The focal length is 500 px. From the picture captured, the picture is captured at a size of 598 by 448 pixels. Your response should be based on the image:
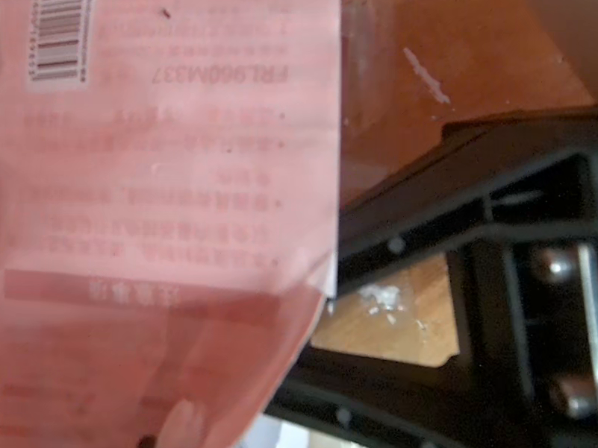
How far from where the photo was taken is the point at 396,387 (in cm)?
12.4

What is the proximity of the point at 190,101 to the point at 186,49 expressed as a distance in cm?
1.1

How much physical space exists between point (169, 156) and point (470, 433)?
79mm

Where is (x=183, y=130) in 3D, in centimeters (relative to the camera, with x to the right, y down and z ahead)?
(-2.4, -1.8, 10.2)

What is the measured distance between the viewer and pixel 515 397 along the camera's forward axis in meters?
0.115

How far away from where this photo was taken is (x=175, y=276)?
0.101 meters

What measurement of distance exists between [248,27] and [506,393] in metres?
0.087

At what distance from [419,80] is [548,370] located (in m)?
0.133

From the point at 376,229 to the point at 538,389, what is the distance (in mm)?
39

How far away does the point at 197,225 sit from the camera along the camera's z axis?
0.334 ft

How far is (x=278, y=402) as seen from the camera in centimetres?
12.2

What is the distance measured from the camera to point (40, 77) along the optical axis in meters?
0.101

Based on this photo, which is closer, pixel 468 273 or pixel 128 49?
pixel 128 49

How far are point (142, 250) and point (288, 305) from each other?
31 millimetres

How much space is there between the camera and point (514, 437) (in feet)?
0.375

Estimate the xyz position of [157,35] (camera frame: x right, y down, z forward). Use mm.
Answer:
(-30, -38, 102)

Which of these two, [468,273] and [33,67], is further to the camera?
[468,273]

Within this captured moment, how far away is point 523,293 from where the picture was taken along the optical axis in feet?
0.376

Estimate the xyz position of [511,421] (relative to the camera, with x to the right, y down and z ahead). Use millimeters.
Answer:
(39, 36, 116)

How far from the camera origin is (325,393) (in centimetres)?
11.9

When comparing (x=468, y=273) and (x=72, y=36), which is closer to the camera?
(x=72, y=36)
